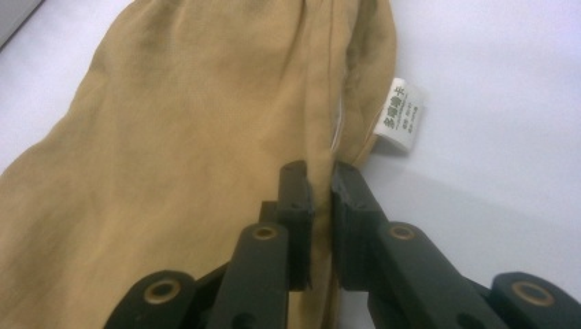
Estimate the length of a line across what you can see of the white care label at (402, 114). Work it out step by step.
Real size ≈ 2.6 cm
Edge pixels: (391, 145), (413, 86)
Size in the image = sqrt((413 - 391)^2 + (145 - 86)^2) = 63 px
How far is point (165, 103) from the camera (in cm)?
15.0
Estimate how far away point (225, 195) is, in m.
0.112
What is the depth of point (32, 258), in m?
0.122
